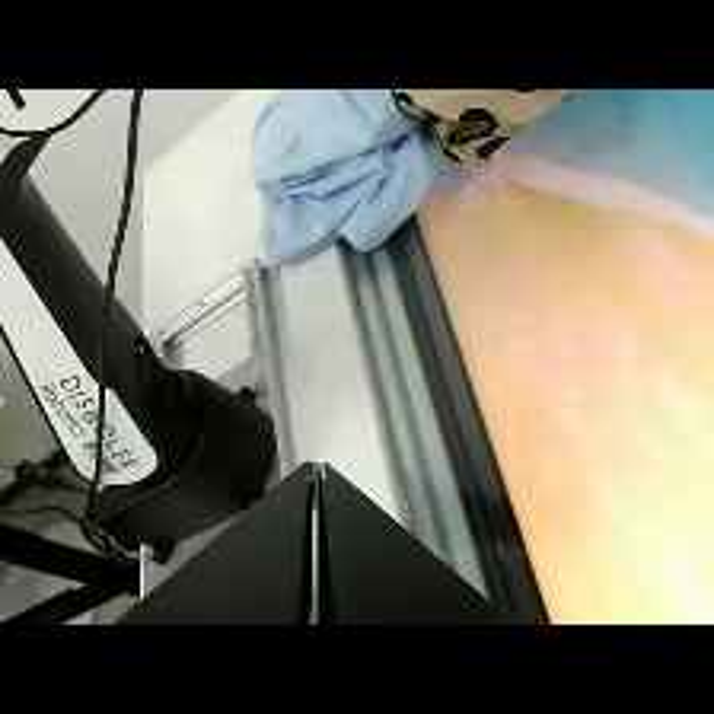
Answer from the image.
Question: How far off is the spot at x=103, y=176 from whoever took this picture?
A: 223.5 cm
B: 113.5 cm
Answer: B

Question: How far off is the spot at x=591, y=387 from whoever took this picture?
A: 14.4 cm
B: 24.9 cm
C: 74.5 cm
D: 43.1 cm
Answer: D

Question: How far off is the spot at x=151, y=272 from whoever took this picture?
A: 88.2 cm
B: 55.7 cm
Answer: A

Question: How far off is the spot at x=635, y=164 from whoever took this picture?
A: 70.5 cm
B: 48.8 cm
Answer: B

Question: How far off is the spot at x=473, y=447 from whoever took this picture?
A: 47.0 cm
B: 28.1 cm
C: 16.8 cm
D: 10.0 cm
Answer: A

Question: How far off is the spot at x=78, y=141 from whoever took this picture?
A: 109.1 cm
B: 204.7 cm
Answer: A

